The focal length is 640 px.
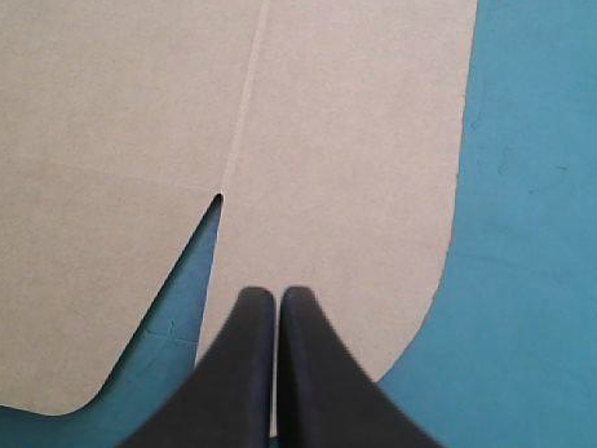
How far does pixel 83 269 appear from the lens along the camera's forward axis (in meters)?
0.27

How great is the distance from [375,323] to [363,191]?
56 mm

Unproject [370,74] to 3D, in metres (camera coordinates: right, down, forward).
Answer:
(0.034, -0.070, 0.295)

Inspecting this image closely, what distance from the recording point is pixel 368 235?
0.28 meters

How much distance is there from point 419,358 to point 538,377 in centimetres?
4.9

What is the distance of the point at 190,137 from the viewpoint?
0.28 m

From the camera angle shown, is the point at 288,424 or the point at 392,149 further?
the point at 392,149

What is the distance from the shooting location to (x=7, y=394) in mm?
256

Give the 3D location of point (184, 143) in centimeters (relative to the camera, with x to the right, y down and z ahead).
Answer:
(-5.1, -3.6, 28.2)

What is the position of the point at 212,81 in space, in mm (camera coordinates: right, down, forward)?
(-40, -65, 288)

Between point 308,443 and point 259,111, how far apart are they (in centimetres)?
22.7

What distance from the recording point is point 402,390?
26.9 centimetres

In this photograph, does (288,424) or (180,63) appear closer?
(288,424)

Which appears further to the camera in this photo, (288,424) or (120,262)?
(120,262)

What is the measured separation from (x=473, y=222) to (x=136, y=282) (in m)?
0.15

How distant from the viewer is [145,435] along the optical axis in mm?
74

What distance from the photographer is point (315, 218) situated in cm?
27.9

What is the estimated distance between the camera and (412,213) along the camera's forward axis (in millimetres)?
283

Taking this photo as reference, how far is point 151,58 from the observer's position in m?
0.29

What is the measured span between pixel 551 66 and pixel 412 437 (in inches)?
10.54

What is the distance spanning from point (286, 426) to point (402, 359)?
177 millimetres
